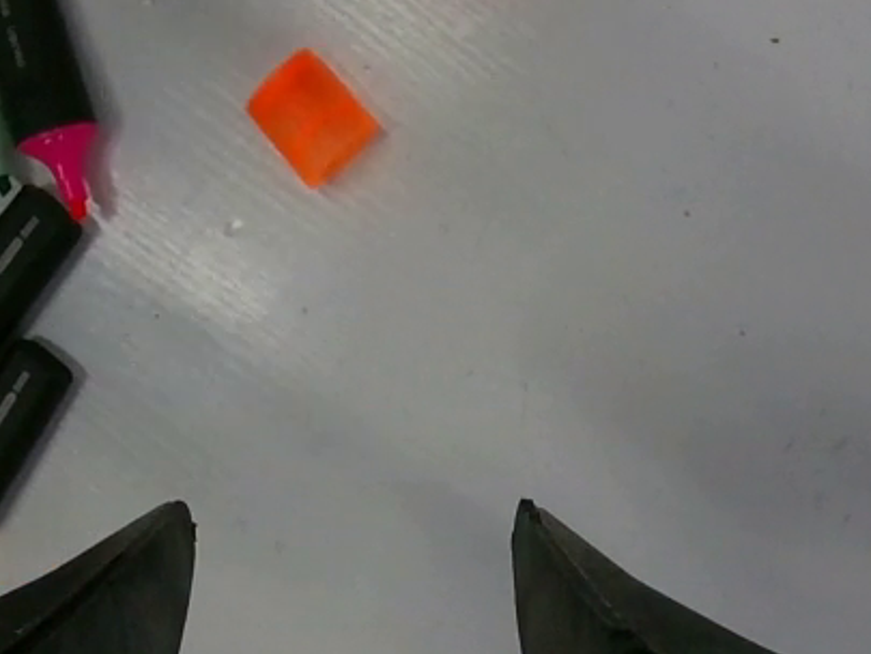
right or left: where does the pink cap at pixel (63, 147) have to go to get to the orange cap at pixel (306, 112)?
right
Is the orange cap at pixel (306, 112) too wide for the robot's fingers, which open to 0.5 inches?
Yes.
